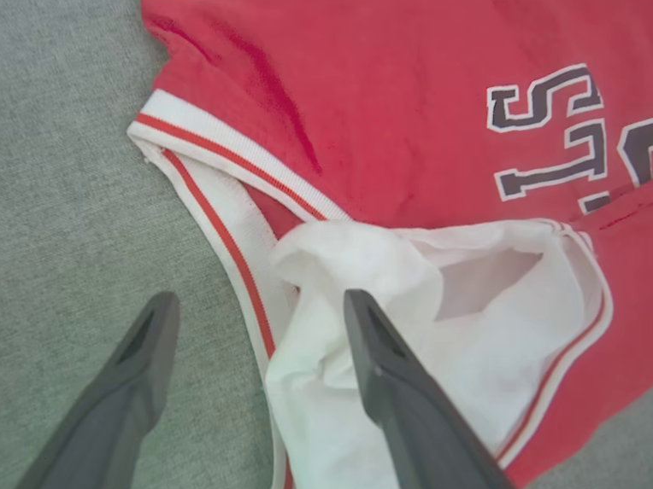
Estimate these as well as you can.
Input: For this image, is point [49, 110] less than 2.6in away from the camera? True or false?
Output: False
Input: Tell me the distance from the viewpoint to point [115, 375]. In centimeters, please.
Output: That's 7.5cm.
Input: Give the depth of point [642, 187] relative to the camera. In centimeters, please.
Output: About 23.4cm.
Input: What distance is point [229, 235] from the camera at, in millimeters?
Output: 170mm from the camera.
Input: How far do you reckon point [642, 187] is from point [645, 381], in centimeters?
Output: Just about 9.7cm.
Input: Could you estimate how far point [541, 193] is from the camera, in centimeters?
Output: Roughly 21.8cm from the viewpoint.
